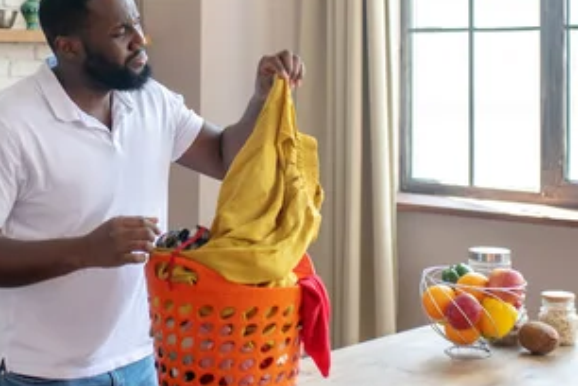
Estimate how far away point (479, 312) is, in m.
2.578
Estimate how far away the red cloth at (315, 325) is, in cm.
197.6
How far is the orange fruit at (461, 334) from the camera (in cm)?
255.3
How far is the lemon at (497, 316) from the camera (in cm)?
255.7
